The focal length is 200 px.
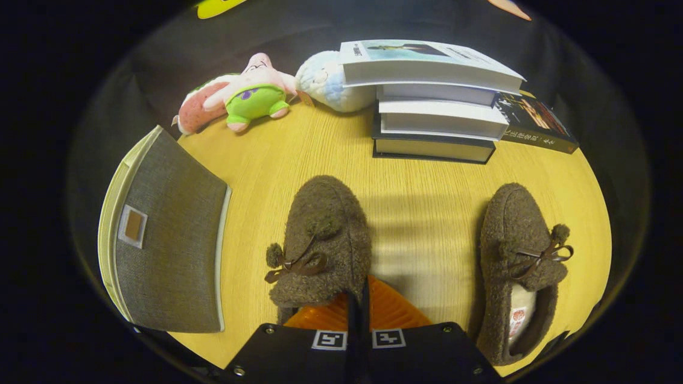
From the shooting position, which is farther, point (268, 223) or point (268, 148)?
point (268, 148)

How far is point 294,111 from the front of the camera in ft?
1.270

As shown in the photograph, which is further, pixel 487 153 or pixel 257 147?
pixel 257 147

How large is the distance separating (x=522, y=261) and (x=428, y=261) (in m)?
0.100

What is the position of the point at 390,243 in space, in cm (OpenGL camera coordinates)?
(5.1, -6.3, -20.1)

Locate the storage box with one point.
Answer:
(165, 251)

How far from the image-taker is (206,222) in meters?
0.229

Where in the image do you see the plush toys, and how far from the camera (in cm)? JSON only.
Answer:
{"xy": [241, 93], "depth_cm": 30.6}

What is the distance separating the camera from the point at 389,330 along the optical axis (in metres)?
0.063

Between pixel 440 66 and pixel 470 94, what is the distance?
0.064m

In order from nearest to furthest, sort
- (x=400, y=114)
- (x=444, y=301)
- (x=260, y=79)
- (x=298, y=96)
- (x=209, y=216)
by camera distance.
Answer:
(x=444, y=301) < (x=400, y=114) < (x=209, y=216) < (x=260, y=79) < (x=298, y=96)

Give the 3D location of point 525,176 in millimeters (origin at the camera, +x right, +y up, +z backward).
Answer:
(273, 32, -200)

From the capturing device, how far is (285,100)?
383 millimetres

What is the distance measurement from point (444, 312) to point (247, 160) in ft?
1.286

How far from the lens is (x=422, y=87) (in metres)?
0.191

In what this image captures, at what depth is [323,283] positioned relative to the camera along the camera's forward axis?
10.7cm

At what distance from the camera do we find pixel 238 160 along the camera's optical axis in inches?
13.38

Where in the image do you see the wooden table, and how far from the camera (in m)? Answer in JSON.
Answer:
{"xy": [416, 211], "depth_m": 0.214}

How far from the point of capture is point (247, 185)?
296 millimetres

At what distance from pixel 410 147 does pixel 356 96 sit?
0.453 feet
